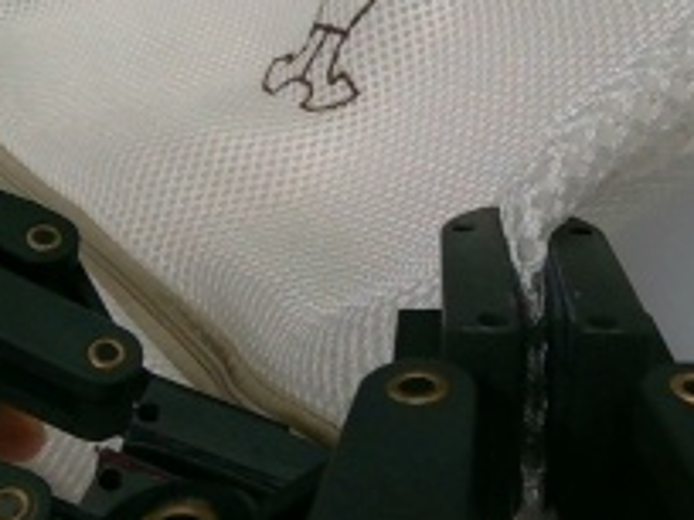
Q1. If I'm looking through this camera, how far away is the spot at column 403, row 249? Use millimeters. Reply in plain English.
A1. Seen from the camera, the spot at column 403, row 249 lies at a depth of 202 mm.

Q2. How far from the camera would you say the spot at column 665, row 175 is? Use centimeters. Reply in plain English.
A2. The spot at column 665, row 175 lies at roughly 13.9 cm from the camera.

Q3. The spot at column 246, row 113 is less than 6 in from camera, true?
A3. nope

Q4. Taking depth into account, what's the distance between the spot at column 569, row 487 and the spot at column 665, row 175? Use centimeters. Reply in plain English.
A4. The distance of the spot at column 569, row 487 from the spot at column 665, row 175 is about 8.3 cm.

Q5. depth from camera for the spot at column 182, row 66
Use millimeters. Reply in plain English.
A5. The range from the camera to the spot at column 182, row 66 is 281 mm.

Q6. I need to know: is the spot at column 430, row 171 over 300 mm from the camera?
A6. nope

